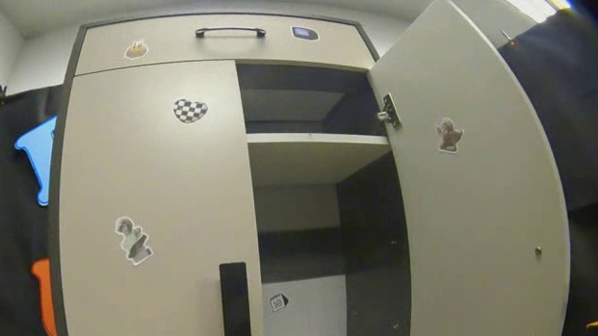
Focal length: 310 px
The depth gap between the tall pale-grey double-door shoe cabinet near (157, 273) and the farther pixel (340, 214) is 15.6 in.
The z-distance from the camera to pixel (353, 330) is 23.6 in.
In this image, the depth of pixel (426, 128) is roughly 16.1 in.
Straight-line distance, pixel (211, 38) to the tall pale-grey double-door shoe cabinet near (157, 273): 17.2 in.
